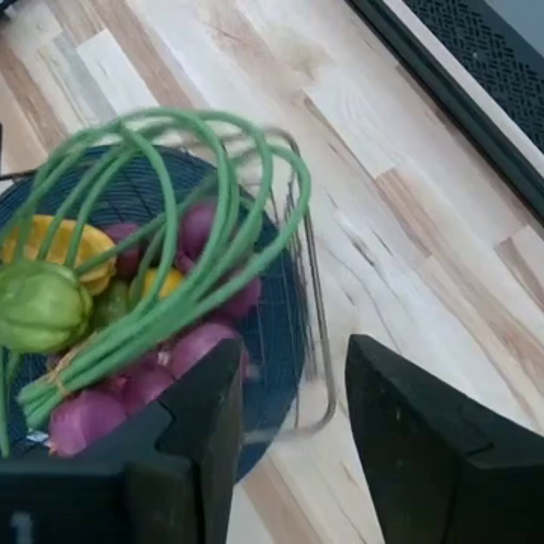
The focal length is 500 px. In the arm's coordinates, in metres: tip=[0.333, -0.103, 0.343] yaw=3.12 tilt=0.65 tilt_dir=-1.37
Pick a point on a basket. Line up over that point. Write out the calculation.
Basket: pixel (290, 383)
Where the gripper would land: (321, 400)
Offset right in the picture: about -0.025 m
Offset up in the picture: about 0.013 m
Picture right, in the arm's axes = (cos(yaw), sin(yaw)) = (cos(3.12), sin(3.12)) = (-1.000, 0.022)
Picture up, in the arm's axes = (-sin(yaw), cos(yaw)) = (-0.022, -1.000)
Move = offset right * picture right + offset up * picture up = -0.025 * (-1.000, 0.022) + 0.013 * (-0.022, -1.000) = (0.025, -0.014) m
New position = tip + move = (0.333, -0.103) + (0.025, -0.014) = (0.358, -0.117) m
Length of the move = sqrt(0.025^2 + (-0.014)^2) = 0.029 m
Lined up before moving (within 0.02 m)? 0.029 >= 0.02, so no
